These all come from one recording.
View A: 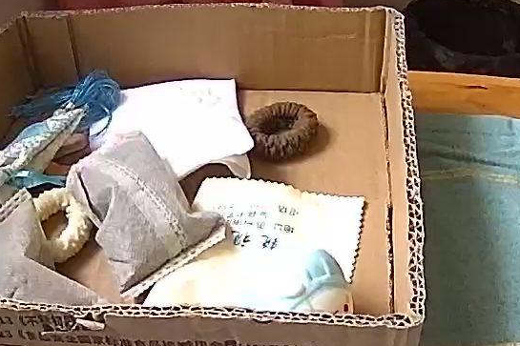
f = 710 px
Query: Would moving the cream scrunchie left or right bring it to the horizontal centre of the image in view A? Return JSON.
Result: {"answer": "right"}
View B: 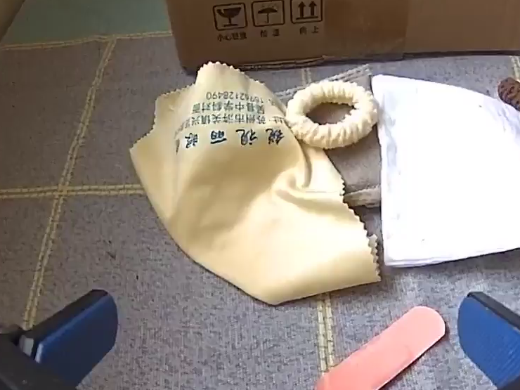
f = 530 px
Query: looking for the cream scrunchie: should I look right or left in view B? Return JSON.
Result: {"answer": "right"}
